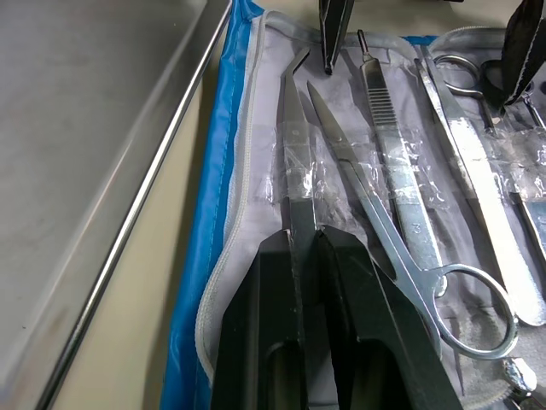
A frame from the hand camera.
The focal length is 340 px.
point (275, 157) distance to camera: 12.0 centimeters.
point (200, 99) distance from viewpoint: 14.5 centimeters.
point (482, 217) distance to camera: 10.9 centimeters.
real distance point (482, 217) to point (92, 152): 14.8 centimeters.
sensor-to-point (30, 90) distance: 16.2 centimeters.
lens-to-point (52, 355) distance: 9.1 centimeters.
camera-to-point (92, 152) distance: 13.8 centimeters.
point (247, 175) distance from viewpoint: 11.6 centimeters.
